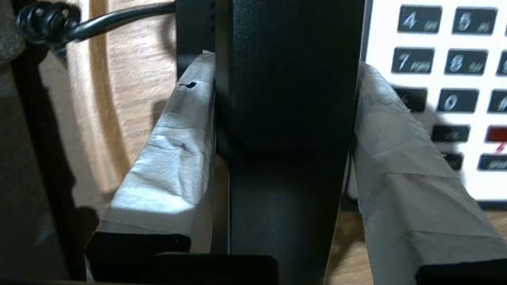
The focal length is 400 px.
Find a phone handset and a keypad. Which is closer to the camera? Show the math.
Phone handset: at (289, 26), depth ≈ 10.9 cm
Keypad: at (471, 14), depth ≈ 14.1 cm
Comparison: 10.9 < 14.1
Closer to the camera: phone handset
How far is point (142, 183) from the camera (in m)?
0.086
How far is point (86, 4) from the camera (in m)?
0.172
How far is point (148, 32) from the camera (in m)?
0.179
